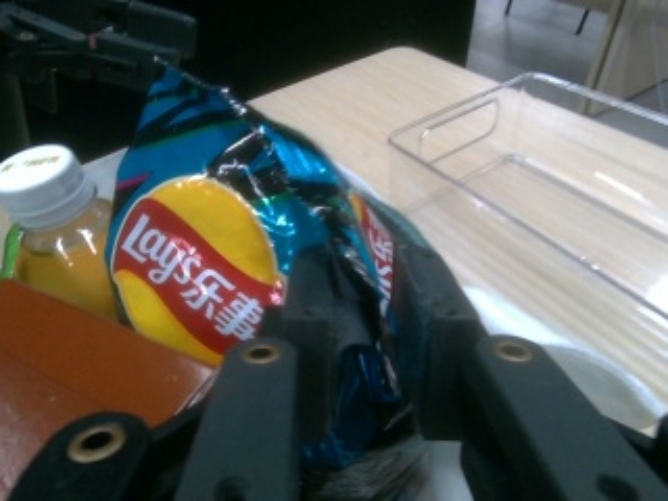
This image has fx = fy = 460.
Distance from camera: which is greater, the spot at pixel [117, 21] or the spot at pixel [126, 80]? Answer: the spot at pixel [117, 21]
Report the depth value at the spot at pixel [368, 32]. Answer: roughly 57 in
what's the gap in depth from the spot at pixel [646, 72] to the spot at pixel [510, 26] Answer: roughly 23 in
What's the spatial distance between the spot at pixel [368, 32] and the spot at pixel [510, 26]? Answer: roughly 43 in
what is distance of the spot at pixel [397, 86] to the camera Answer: roughly 21 in
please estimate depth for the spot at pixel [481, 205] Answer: roughly 11 in
